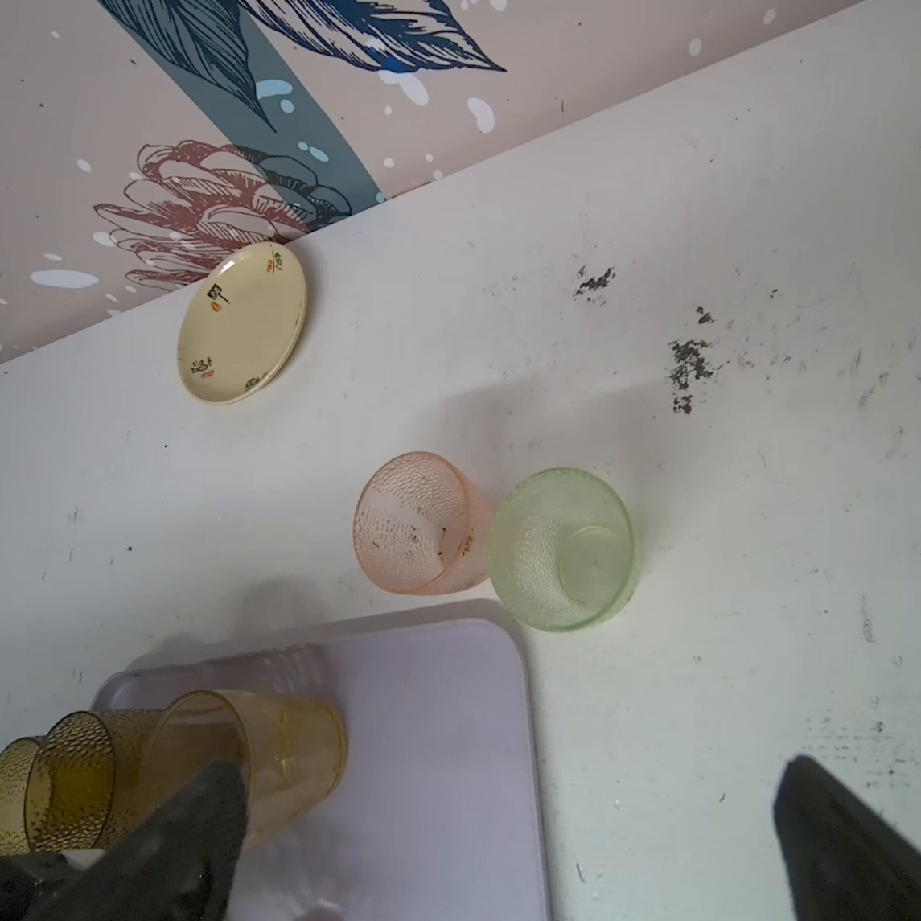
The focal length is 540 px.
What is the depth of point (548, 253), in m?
0.401
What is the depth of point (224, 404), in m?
0.474
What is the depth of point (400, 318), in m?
0.440
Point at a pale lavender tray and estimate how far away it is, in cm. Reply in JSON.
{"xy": [410, 862], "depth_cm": 32.3}
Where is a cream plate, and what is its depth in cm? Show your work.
Position in the image: (244, 319)
Edge pixels: (204, 400), (282, 246)
Span in pixels = √((282 - 204)² + (400 - 246)²) = 173 px
Physical span ≈ 15.0 cm
Depth = focal length × physical span / span in pixels = 540 × 15.0 / 173 = 46.8 cm
